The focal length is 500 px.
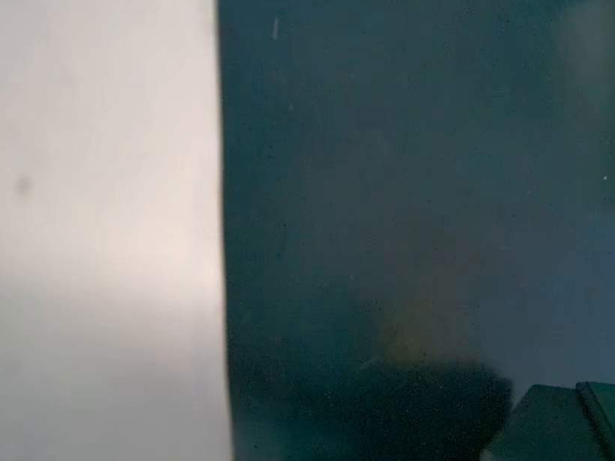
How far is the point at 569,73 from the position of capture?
164 millimetres

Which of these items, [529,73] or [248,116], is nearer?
[248,116]

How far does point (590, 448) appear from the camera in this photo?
0.300ft

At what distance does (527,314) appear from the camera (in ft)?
0.501

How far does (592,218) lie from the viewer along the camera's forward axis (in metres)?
0.176

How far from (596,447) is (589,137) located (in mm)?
115

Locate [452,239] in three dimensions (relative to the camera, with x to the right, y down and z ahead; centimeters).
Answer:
(3.9, 0.3, 13.1)

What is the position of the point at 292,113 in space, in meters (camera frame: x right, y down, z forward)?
(-0.002, -0.020, 0.104)

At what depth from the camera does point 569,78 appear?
6.45 inches

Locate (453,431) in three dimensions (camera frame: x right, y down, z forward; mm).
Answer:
(41, 53, 132)

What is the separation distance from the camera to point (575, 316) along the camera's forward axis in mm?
171

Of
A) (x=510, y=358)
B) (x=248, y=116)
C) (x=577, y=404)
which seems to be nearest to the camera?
(x=248, y=116)

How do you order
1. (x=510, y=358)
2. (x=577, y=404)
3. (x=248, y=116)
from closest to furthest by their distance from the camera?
(x=248, y=116) → (x=577, y=404) → (x=510, y=358)

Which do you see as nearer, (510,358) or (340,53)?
(340,53)

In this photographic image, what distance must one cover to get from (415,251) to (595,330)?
10.5 centimetres

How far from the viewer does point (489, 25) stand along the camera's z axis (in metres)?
0.139

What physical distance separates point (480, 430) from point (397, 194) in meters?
0.072

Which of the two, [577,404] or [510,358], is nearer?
[577,404]

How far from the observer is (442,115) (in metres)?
0.129

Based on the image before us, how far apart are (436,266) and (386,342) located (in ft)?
0.079

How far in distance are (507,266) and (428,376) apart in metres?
0.043

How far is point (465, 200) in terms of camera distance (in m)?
0.134

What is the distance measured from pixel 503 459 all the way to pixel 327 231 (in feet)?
0.181
